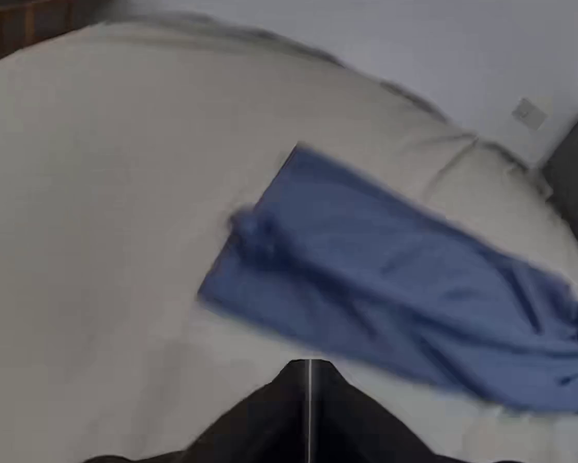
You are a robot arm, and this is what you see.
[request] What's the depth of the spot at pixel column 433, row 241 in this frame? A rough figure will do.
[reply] 387 millimeters.
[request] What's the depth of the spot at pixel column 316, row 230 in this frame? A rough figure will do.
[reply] 322 millimeters.
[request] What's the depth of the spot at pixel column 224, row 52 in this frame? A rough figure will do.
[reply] 641 millimeters.
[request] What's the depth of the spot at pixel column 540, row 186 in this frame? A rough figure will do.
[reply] 1022 millimeters.
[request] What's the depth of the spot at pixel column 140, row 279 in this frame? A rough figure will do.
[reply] 220 millimeters.
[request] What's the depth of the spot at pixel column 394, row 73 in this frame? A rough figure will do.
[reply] 1079 millimeters.
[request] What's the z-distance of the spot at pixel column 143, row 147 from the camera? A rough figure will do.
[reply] Approximately 322 millimeters.
